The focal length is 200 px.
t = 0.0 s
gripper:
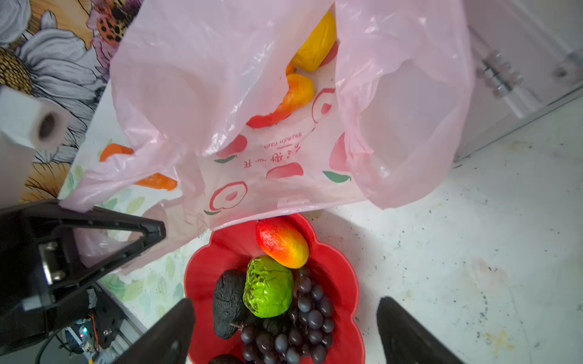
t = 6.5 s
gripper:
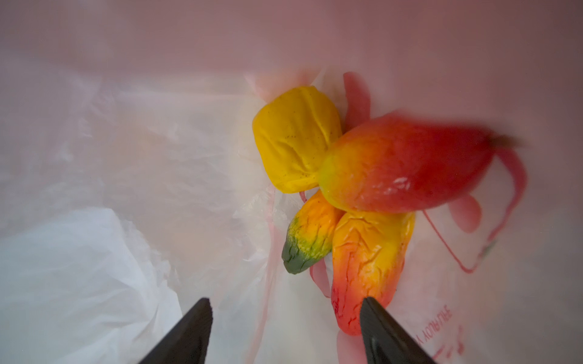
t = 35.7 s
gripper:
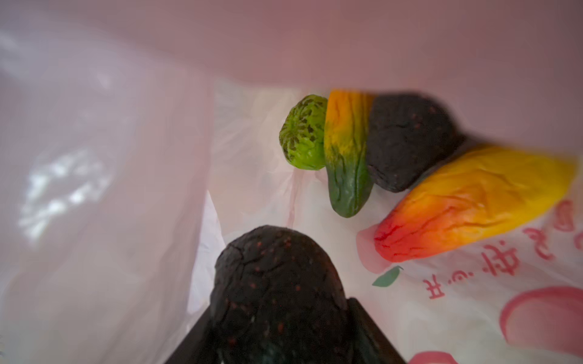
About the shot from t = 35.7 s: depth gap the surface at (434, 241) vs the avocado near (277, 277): 0.054 m
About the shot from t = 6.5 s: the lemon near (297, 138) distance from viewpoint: 0.144 m
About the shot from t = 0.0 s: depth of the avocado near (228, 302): 0.278 m
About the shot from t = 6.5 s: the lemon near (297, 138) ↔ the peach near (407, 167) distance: 0.072 m
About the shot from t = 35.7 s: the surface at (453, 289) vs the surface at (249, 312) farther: the surface at (453, 289)
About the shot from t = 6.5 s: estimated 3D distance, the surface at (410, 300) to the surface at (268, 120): 0.164 m
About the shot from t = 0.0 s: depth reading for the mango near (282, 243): 0.247 m
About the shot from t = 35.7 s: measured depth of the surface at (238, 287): 0.069 m
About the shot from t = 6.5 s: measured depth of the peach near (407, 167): 0.100 m
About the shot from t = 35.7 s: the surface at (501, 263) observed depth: 0.130 m
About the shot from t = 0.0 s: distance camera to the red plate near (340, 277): 0.256 m
